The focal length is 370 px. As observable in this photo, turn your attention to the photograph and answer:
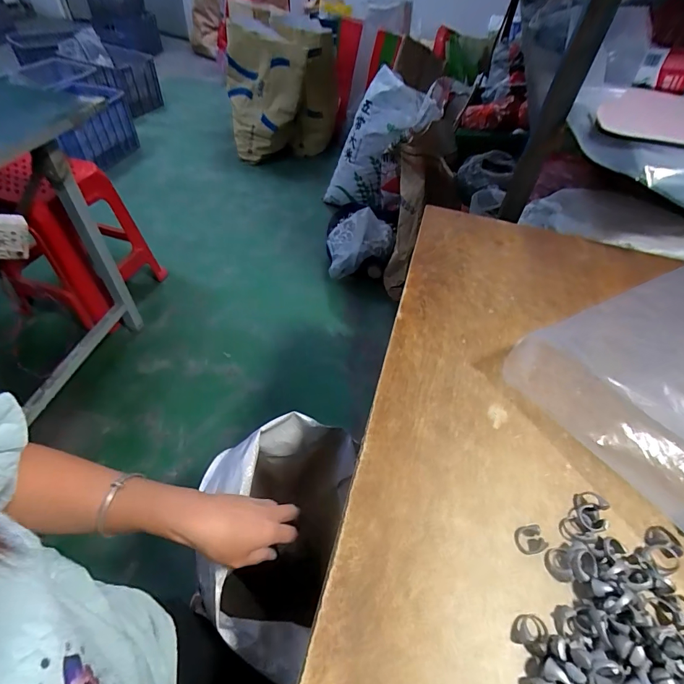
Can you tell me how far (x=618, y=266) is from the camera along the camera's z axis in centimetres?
58.9

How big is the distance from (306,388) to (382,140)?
1086 mm

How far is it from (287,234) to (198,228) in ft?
1.449

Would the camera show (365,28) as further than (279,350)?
Yes

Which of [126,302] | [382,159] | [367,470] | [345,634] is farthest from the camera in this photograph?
[382,159]

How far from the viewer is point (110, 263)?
1.251 metres

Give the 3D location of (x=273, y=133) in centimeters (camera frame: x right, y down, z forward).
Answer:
(-37.0, -112.8, 202.3)

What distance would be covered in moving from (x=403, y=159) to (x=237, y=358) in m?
0.877

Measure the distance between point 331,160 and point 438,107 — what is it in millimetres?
953

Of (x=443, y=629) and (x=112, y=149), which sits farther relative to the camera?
(x=112, y=149)

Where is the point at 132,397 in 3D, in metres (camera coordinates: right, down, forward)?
(-0.688, 0.182, 1.226)

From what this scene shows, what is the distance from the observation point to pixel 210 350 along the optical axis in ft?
4.495

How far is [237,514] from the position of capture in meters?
0.369

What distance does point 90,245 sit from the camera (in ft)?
3.947

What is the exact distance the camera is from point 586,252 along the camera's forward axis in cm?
61.2

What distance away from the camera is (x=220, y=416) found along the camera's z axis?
1.180 meters

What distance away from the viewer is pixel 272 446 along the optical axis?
580 mm

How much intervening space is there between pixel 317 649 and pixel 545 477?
0.862 ft

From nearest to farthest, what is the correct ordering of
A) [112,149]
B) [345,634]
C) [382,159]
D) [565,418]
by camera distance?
[345,634] → [565,418] → [382,159] → [112,149]

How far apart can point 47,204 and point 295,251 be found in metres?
0.906

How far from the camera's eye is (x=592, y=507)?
1.151 ft

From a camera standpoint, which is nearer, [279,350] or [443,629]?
[443,629]

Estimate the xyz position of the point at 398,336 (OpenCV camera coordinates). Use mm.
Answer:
(73, -8, 479)
